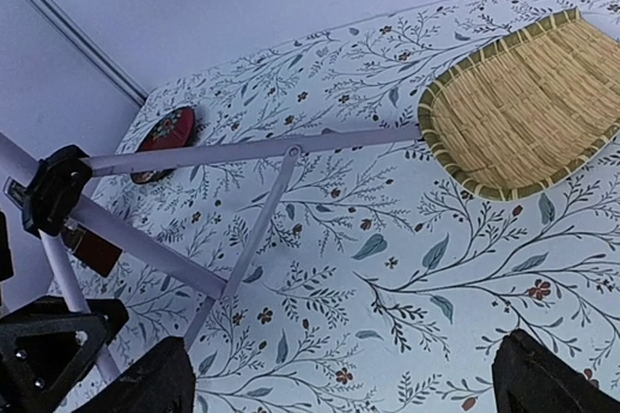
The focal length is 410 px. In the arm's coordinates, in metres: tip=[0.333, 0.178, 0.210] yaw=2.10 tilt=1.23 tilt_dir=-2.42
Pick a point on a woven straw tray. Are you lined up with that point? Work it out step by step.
Woven straw tray: at (516, 117)
Going straight down, the gripper lands at: (489, 405)
Gap right in the picture ~ 0.078 m
Gap up in the picture ~ 0.225 m
Picture right, in the arm's axes = (cos(yaw), sin(yaw)) = (cos(2.10), sin(2.10)) = (-0.505, 0.863)
Picture up, in the arm's axes = (-sin(yaw), cos(yaw)) = (-0.863, -0.505)
Move = gap right * picture right + gap up * picture up = 0.078 * (-0.505, 0.863) + 0.225 * (-0.863, -0.505) = (-0.234, -0.046) m
Target = tip + move = (0.333, 0.178) + (-0.234, -0.046) = (0.099, 0.132) m
Distance to move = sqrt((-0.234)**2 + (-0.046)**2) = 0.238 m
Lined up (within 0.02 m)? 0.238 >= 0.02, so no
